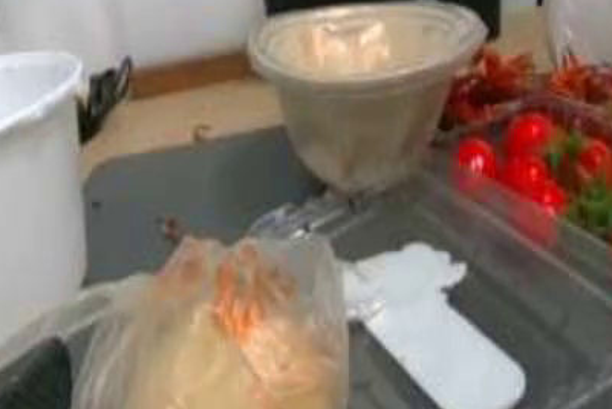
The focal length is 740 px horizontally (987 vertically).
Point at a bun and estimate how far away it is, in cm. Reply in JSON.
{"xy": [228, 402], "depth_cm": 23.2}
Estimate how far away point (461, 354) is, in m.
0.300
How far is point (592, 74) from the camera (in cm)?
47.1
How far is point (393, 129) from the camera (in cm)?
41.4
